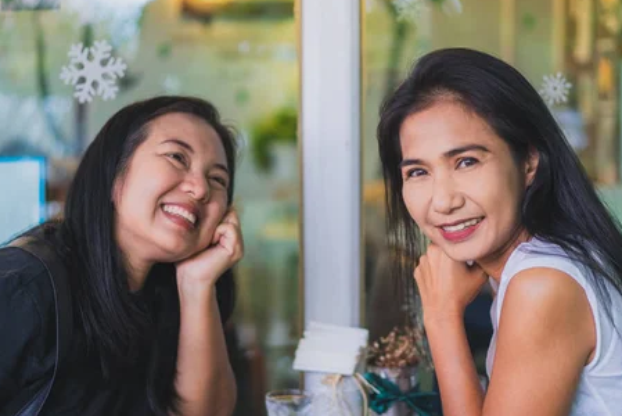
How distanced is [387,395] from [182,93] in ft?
3.04

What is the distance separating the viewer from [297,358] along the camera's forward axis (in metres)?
1.72

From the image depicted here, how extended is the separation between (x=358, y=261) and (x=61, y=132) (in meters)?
0.70

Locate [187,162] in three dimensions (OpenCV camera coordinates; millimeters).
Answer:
(-207, -75, 1607)

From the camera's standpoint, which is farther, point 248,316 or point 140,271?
point 248,316

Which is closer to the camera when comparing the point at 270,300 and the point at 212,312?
the point at 212,312

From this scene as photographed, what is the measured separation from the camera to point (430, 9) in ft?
7.26

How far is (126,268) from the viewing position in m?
1.62

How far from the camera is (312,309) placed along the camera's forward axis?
2.02 metres

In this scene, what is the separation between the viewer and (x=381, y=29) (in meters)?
2.18

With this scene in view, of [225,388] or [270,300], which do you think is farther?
[270,300]

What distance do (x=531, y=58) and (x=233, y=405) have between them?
1.08 meters

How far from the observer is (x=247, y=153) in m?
2.26

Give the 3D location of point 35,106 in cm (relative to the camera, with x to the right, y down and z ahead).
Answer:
(-60, -22, 209)

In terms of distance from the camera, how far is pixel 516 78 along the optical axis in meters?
1.38

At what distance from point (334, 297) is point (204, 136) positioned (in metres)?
0.54

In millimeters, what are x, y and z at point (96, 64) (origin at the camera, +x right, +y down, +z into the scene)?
(-455, -304, 2040)

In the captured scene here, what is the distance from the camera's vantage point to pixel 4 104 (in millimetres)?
2102

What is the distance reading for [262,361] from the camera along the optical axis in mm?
2313

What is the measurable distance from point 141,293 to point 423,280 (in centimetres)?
50

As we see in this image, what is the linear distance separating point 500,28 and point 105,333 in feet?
4.01
